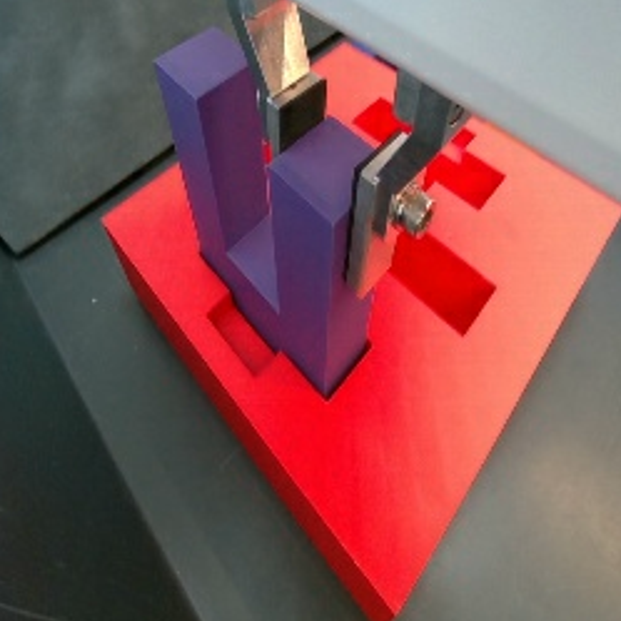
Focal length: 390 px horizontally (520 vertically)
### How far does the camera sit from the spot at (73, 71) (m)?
Roughly 0.313 metres from the viewpoint.

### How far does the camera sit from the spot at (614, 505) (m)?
Roughly 0.209 metres from the viewpoint.

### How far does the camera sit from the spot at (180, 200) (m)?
Roughly 0.248 metres from the viewpoint.

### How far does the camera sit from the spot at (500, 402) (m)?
Roughly 0.180 metres from the viewpoint.

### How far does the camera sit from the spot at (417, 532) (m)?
Roughly 0.154 metres from the viewpoint.

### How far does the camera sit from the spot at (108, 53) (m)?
Roughly 0.326 metres from the viewpoint.

